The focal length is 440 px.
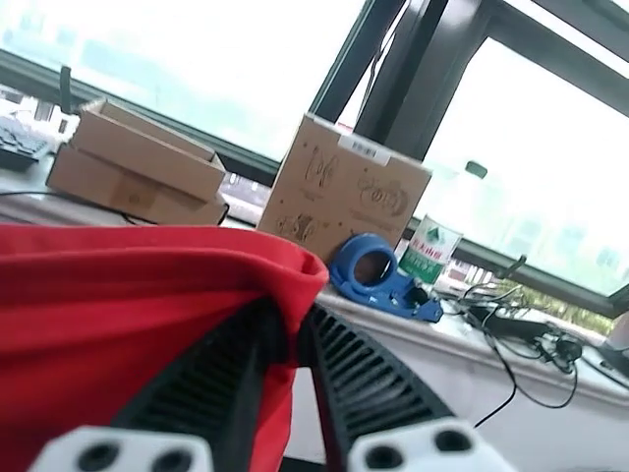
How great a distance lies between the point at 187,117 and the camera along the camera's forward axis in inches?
33.99

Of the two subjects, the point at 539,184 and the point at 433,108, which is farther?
the point at 539,184

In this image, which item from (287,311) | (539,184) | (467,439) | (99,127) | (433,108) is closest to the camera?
(467,439)

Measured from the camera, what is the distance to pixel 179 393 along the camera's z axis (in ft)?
0.296

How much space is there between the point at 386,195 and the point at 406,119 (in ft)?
0.489

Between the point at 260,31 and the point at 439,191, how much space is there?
46.6 centimetres

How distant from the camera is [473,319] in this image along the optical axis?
28.73 inches

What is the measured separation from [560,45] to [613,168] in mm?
333

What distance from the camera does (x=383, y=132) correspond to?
27.96 inches

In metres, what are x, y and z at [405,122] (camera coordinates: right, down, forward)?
(0.121, -0.180, 0.700)

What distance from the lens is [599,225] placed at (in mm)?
1034

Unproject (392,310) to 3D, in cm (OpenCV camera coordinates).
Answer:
(8.9, 10.3, 62.0)

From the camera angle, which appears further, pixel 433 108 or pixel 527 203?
pixel 527 203

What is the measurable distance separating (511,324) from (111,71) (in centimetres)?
83.7

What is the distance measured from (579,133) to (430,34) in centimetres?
47.4

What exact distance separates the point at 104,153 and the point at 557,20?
29.99 inches

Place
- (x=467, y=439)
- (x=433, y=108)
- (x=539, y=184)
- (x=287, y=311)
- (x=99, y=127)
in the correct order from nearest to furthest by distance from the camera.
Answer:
1. (x=467, y=439)
2. (x=287, y=311)
3. (x=99, y=127)
4. (x=433, y=108)
5. (x=539, y=184)

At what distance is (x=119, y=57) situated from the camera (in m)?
0.813

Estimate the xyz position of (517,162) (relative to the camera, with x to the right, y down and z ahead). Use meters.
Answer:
(0.402, -0.157, 0.949)

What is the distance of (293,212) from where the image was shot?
2.026 ft

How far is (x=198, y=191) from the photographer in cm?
56.1

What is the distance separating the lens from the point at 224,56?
2.755ft

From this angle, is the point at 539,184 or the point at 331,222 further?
the point at 539,184
